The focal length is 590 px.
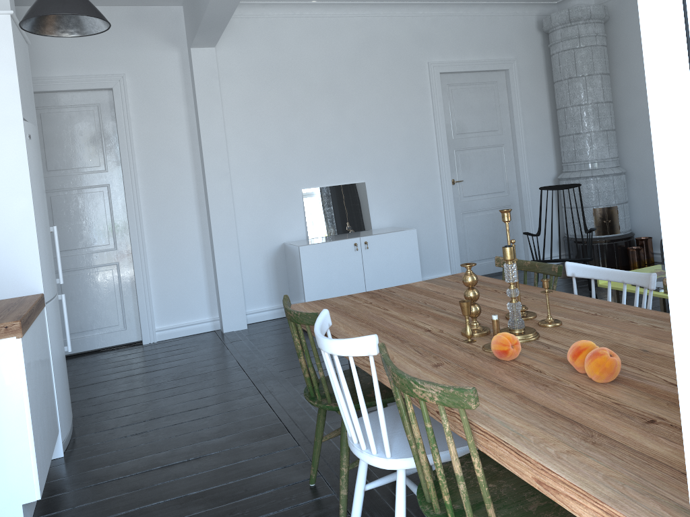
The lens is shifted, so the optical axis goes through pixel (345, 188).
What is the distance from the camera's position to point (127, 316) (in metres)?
5.44

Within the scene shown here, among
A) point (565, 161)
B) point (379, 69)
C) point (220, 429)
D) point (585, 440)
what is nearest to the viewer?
point (585, 440)

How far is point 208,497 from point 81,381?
2.38m

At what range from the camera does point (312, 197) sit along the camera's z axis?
6.02 m

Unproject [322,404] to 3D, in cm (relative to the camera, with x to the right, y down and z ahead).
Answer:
(-9, 84, 230)

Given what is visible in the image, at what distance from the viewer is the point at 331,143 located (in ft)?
20.1

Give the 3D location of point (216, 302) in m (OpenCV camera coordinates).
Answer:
(-1.23, 1.10, 5.67)

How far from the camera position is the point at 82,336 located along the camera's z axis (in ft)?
17.4

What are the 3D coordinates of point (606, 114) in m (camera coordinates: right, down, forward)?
(2.90, -0.81, 6.59)

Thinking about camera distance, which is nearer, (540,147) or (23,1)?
(23,1)

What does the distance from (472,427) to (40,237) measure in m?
2.68

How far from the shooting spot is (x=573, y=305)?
7.54 feet

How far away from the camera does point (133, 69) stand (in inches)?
215

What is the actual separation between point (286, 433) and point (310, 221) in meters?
3.01

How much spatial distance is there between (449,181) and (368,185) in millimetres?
970

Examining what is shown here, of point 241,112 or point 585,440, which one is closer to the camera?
point 585,440

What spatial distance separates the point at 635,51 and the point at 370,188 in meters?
3.29

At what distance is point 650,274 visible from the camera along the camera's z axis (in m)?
2.13

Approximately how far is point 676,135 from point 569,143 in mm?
6485

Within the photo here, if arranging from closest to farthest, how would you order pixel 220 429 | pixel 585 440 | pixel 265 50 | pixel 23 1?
pixel 585 440 → pixel 220 429 → pixel 23 1 → pixel 265 50

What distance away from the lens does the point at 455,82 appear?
22.1ft

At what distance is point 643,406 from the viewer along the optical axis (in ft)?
4.41
